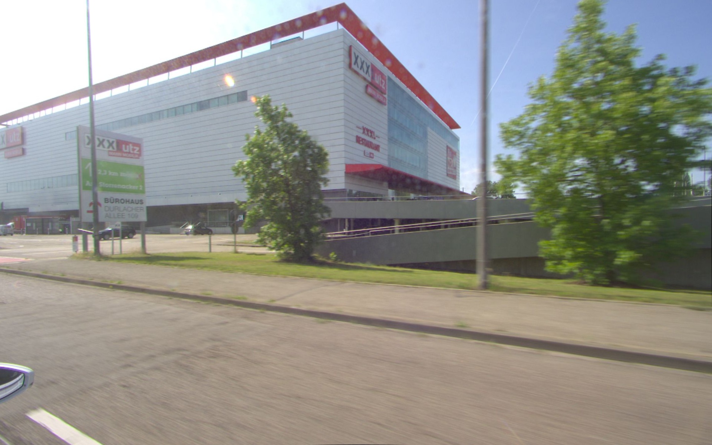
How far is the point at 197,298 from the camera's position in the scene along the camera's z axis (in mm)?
7600

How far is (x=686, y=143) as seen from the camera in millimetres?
8526

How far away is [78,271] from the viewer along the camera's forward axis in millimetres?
11297

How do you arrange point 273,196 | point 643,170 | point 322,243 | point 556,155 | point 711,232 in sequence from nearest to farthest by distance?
1. point 643,170
2. point 556,155
3. point 711,232
4. point 273,196
5. point 322,243

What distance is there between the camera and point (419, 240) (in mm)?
15495

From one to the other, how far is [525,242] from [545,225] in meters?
2.70

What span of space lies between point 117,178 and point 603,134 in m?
19.9

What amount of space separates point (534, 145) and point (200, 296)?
31.4 ft

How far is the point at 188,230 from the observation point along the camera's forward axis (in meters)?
51.8

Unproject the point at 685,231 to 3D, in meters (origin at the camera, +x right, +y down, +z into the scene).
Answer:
(9.34, 0.05, 10.32)

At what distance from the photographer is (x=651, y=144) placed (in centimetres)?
868

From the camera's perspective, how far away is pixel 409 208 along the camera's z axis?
27149mm

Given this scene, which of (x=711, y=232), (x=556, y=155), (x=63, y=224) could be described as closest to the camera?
(x=556, y=155)

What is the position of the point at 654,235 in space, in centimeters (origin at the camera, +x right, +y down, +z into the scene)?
(863, 17, 1054)

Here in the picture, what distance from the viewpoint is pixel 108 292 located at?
331 inches

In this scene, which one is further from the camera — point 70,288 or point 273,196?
point 273,196

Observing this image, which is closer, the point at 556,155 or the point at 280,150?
the point at 556,155

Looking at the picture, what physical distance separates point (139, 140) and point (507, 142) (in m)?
17.9

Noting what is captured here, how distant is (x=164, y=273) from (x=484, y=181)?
9102 mm

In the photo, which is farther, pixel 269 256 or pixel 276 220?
pixel 269 256

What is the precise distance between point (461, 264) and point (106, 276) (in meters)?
12.6

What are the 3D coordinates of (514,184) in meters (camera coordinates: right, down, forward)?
(5.00, -1.35, 11.48)

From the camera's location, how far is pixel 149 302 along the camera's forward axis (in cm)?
728
